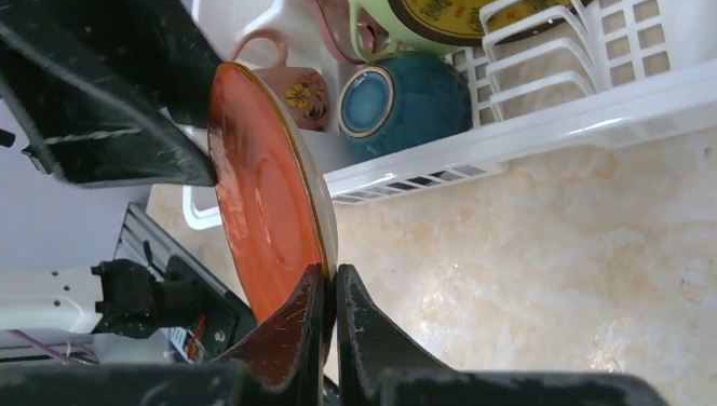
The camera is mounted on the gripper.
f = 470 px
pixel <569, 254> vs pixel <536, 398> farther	pixel <569, 254>
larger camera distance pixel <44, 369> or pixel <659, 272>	pixel <659, 272>
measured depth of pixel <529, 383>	3.4cm
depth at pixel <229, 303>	60.0cm
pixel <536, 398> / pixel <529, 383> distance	0.1cm
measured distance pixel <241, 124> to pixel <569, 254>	26.8cm
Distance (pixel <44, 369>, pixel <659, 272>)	35.0cm
